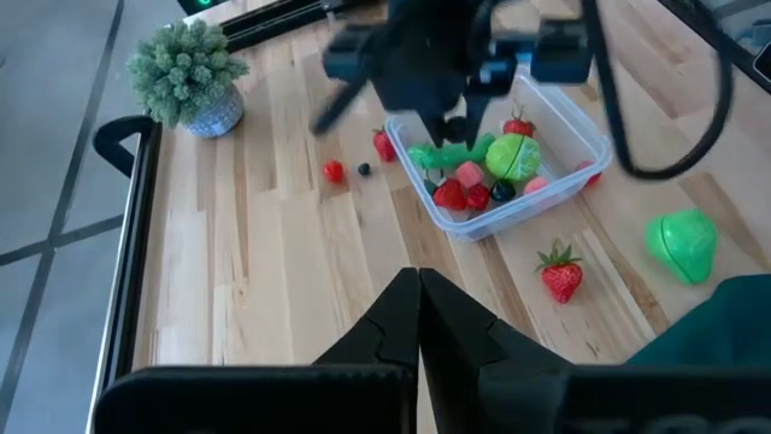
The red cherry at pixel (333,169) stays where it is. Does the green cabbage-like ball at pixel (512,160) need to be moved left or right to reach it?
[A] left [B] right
A
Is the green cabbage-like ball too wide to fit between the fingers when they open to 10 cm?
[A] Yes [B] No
B
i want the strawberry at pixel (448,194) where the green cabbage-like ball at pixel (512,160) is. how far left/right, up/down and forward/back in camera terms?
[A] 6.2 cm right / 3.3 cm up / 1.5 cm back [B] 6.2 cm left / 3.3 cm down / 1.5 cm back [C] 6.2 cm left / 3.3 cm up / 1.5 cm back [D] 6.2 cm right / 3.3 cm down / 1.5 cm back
A
